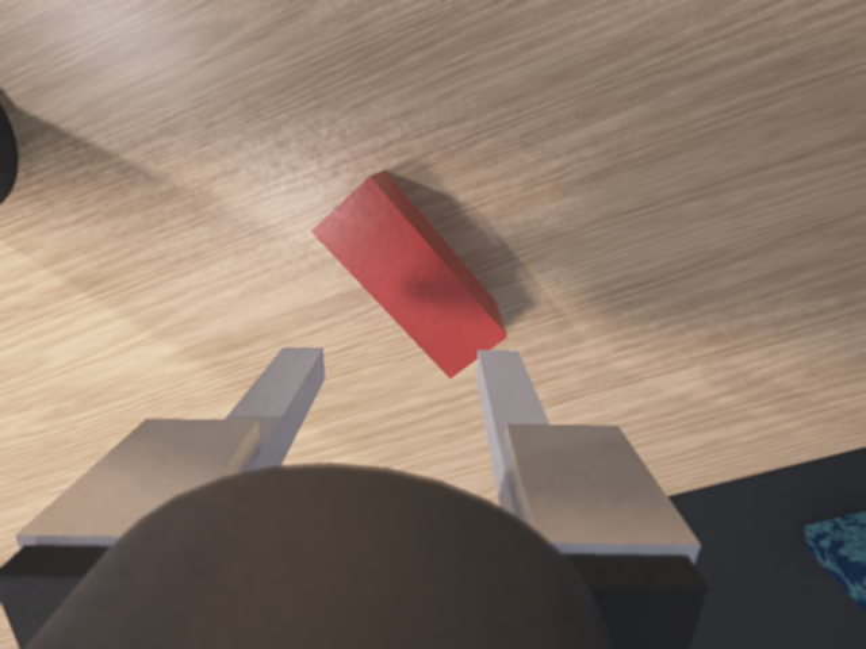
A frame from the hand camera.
### How much do the fingers need to go left or right to get in line with pixel <117, 39> in centimetres?
It's 14.7 cm left.

### what correction lines the end effector up with the block? horizontal and vertical
Report lengths in centimetres.
Roughly 0.0 cm right and 1.1 cm up.

### How much distance separates the camera from pixel <853, 37> in centimetres?
Somewhere near 22.2 cm.

### Should the hand be moved left or right to match up with pixel <853, 37>?
Should be right.

### If the gripper were to line up with pixel <337, 242>, would it shift left or right?
Looks like left.

